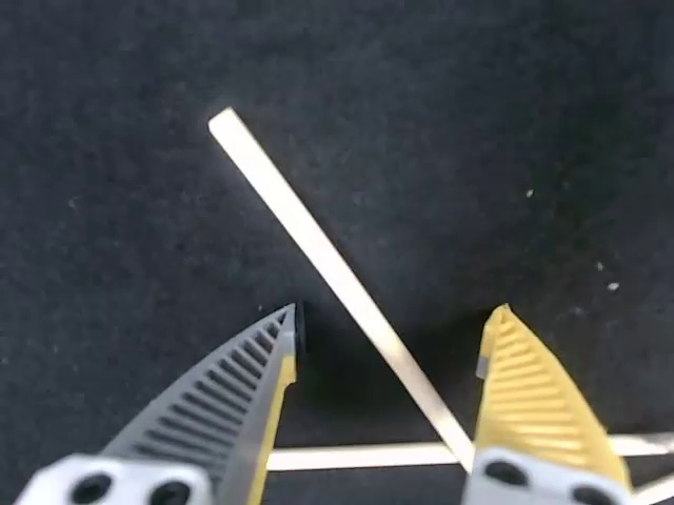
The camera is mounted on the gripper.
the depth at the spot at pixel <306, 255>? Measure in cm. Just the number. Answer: 11.4
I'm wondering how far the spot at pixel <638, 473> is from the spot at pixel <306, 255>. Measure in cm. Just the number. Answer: 13.1
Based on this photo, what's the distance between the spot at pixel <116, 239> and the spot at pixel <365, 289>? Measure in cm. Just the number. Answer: 6.1
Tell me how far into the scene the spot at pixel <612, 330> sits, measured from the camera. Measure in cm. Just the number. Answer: 12.2
